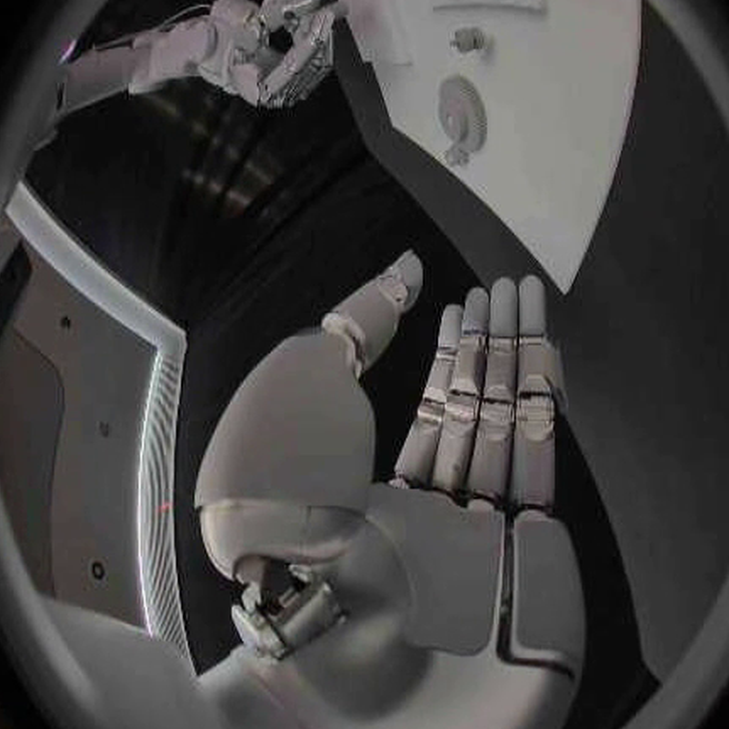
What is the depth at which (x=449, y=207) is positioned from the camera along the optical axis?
1.090 ft

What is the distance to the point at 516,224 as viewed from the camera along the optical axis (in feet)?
0.56

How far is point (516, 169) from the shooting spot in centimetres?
13.2

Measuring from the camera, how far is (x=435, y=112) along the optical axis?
18.9cm

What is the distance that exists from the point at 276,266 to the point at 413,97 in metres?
1.59

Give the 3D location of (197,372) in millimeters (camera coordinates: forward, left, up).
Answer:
(1460, 1261, -63)

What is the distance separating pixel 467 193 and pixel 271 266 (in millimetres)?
1674

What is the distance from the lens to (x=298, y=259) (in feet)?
4.89

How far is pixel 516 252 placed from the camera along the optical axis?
0.20 m

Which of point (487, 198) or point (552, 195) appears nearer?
point (552, 195)

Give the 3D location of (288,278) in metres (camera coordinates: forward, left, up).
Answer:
(1.479, 0.530, 0.471)

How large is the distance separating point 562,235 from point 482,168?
0.10 m

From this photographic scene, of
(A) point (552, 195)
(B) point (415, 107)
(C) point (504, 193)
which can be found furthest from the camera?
(B) point (415, 107)

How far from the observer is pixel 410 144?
1.081 feet

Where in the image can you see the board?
(567, 136)

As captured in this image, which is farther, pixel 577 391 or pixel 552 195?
pixel 577 391

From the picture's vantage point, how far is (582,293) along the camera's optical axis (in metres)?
0.13
